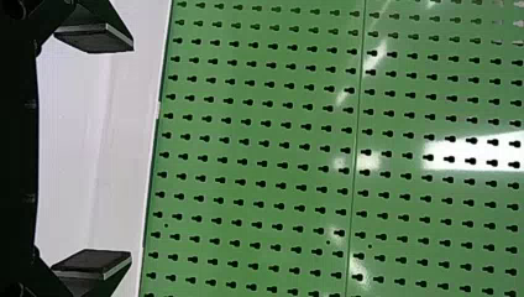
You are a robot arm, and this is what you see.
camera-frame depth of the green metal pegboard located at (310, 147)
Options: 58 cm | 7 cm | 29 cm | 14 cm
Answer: 58 cm
